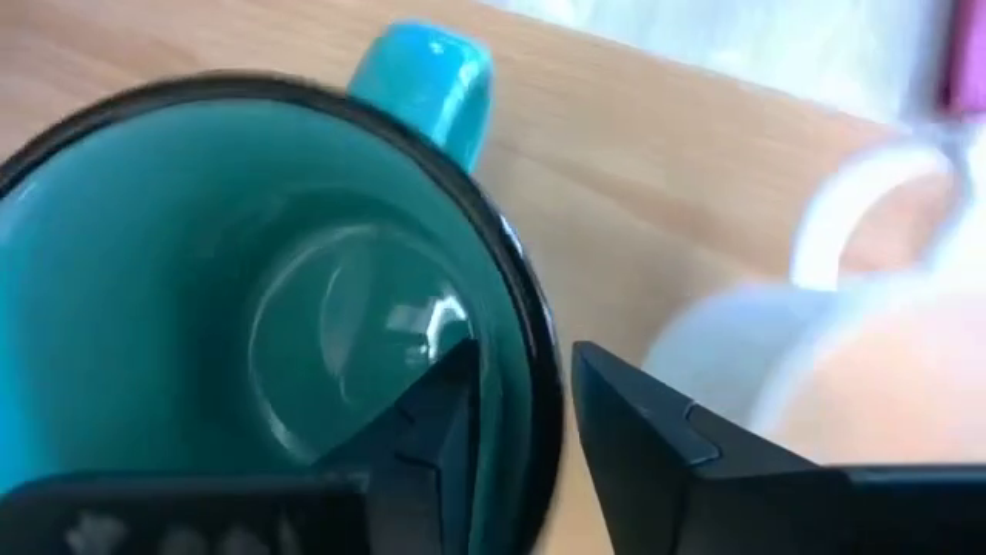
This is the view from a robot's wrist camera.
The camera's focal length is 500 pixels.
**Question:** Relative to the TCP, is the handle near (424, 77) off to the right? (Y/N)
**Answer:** N.

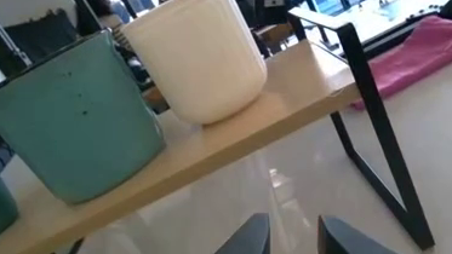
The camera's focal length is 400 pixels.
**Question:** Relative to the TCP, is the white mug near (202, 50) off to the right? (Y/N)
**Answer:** N.

